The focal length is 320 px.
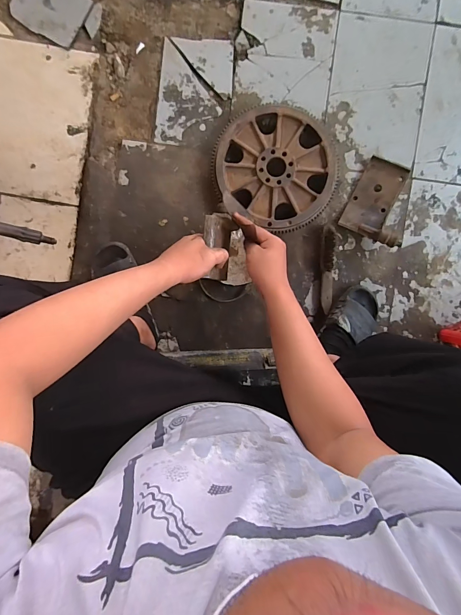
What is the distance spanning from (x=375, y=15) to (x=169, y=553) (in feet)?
3.735

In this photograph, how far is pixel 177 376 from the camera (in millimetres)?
572

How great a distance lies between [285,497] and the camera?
0.274 metres

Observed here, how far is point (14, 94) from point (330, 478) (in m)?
1.078

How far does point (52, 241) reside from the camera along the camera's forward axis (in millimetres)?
660

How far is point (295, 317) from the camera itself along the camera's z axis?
0.509 meters

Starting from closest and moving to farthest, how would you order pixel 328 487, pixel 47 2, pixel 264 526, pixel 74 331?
1. pixel 264 526
2. pixel 328 487
3. pixel 74 331
4. pixel 47 2

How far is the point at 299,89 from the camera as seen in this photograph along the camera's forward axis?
2.688ft

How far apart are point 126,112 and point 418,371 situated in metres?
0.887

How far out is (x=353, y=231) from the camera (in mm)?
822

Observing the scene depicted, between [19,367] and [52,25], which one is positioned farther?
[52,25]

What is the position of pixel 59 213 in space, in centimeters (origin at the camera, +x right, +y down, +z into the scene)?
(-45.4, -24.9, 85.2)

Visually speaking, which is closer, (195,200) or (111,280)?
(111,280)

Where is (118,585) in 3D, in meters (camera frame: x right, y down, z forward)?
(-0.069, 0.171, 0.199)

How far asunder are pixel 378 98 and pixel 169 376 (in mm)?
845

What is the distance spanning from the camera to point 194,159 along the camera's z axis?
832 millimetres

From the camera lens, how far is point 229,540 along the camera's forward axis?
22.0cm

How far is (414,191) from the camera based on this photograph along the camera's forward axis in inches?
33.01

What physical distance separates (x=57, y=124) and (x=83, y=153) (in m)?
0.091

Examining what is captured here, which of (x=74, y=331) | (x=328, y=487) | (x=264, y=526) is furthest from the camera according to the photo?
(x=74, y=331)

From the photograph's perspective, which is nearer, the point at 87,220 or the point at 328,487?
the point at 328,487

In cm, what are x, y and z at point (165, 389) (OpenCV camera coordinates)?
(-11.5, 14.4, 56.4)

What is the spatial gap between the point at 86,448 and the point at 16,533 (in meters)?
0.282
